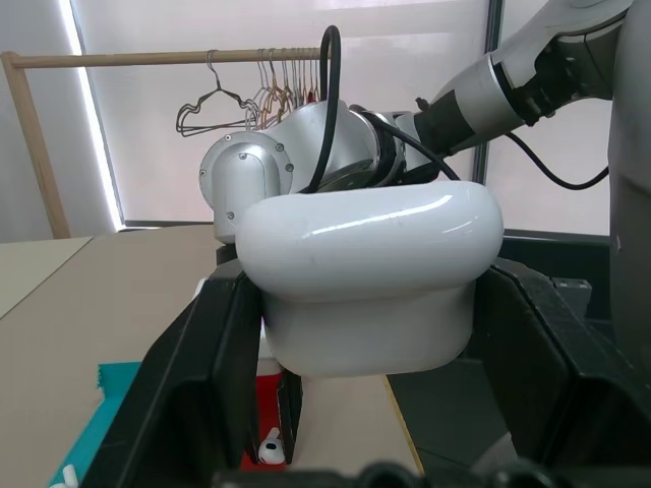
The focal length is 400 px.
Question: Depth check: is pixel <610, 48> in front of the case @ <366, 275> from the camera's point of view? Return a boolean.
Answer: false

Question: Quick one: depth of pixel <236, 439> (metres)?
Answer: 0.07

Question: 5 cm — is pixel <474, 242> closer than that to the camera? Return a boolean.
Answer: false

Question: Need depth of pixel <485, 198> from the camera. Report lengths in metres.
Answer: 0.08

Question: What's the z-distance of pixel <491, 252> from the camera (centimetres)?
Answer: 8

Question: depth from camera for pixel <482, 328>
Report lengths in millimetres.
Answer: 90

